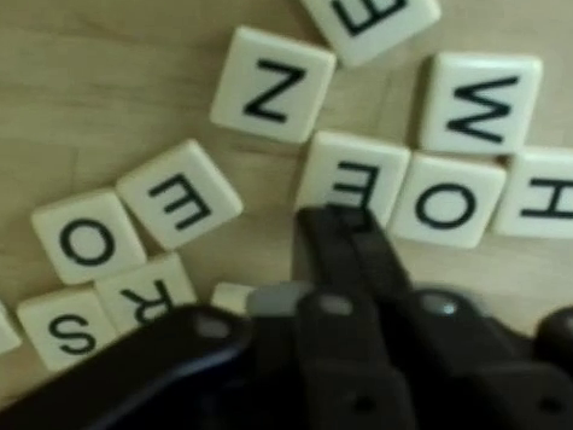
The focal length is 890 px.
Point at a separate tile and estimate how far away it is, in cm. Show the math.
Location: (86, 232)
Opposite edges: (44, 250), (131, 223)
Span in the image = √((131 − 44)² + (250 − 223)²) = 91 px
Real span ≈ 1.9 cm
Depth = focal length × real span ÷ span in the image = 890 × 1.9 ÷ 91 = 18.6 cm
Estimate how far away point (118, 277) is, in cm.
18.2
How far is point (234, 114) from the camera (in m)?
0.161
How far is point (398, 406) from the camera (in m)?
0.097
